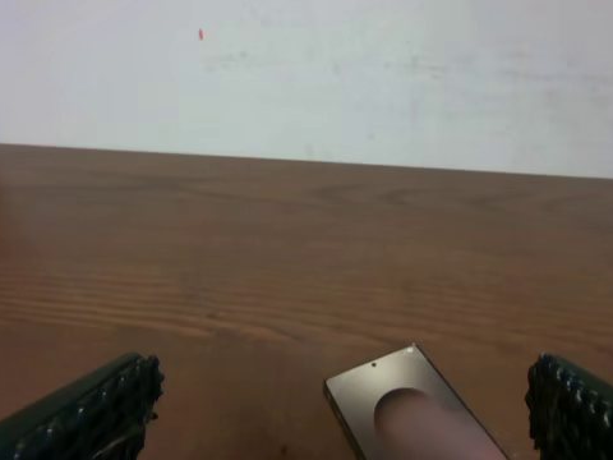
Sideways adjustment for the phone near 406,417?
39 millimeters right
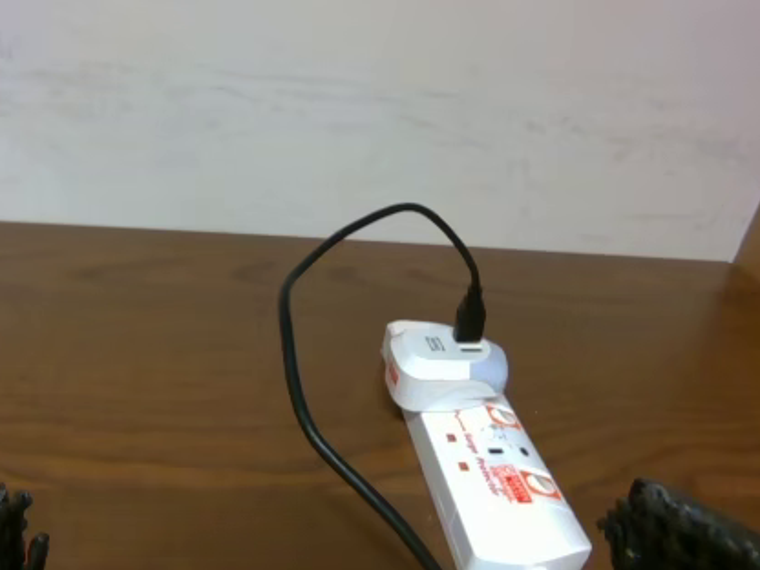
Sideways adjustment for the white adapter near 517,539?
97 millimeters right
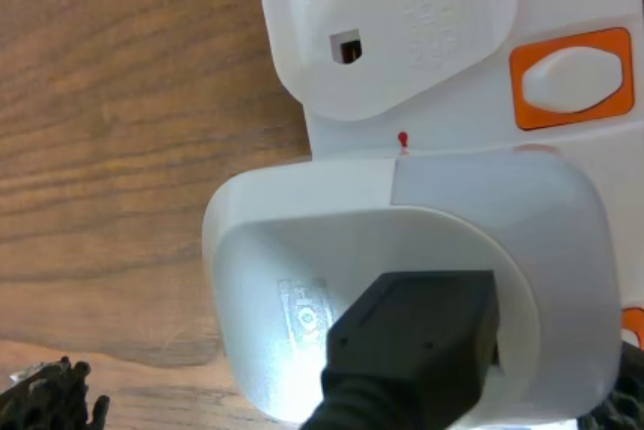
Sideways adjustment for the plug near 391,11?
15 millimeters right
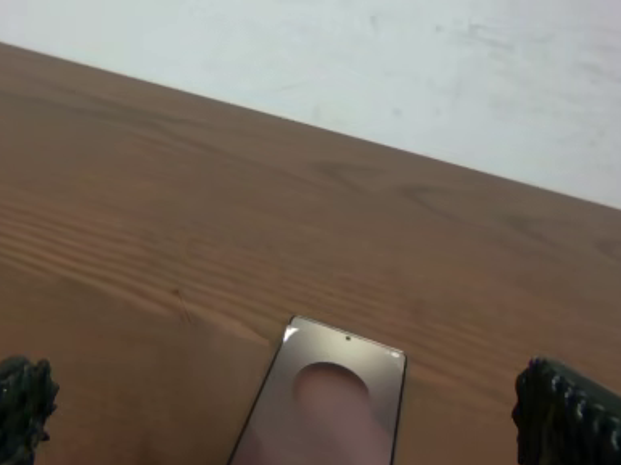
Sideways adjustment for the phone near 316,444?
16 millimeters right
